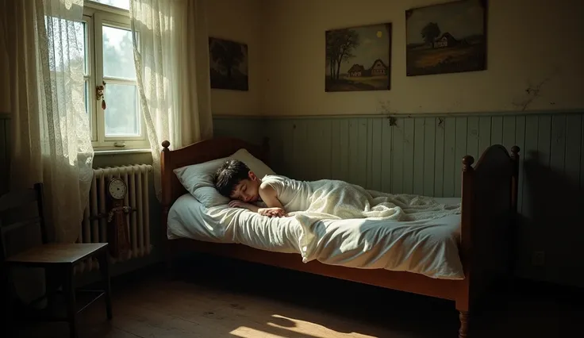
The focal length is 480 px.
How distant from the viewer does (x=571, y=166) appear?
2969 millimetres

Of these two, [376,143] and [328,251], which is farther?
[376,143]

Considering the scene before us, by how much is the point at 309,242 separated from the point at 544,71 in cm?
185

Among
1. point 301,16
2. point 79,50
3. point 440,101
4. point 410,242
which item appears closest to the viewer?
point 410,242

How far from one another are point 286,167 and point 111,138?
5.12ft

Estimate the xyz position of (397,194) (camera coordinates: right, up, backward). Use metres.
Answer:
(0.74, -0.18, -3.38)

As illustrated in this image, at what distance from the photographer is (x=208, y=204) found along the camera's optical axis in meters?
3.05

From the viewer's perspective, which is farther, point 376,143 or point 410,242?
point 376,143

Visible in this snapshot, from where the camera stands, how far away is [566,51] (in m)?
2.94

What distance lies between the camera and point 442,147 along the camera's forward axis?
11.3 feet

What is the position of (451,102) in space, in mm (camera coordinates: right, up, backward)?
(1120, 466, -3387)

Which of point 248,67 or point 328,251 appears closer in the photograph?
point 328,251

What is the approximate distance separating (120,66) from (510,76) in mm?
2598

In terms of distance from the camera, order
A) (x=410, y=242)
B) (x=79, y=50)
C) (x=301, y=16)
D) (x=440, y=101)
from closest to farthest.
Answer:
(x=410, y=242), (x=79, y=50), (x=440, y=101), (x=301, y=16)

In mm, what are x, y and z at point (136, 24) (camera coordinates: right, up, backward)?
(-1027, 949, -3170)

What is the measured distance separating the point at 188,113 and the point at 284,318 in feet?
5.32

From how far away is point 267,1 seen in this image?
4262 millimetres

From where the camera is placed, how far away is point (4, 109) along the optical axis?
8.30ft

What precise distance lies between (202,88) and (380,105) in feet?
4.46

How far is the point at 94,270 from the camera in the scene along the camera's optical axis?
308cm

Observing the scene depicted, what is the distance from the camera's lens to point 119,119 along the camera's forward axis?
3.29 m

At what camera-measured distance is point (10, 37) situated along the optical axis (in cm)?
247

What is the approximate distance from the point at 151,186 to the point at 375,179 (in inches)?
66.3
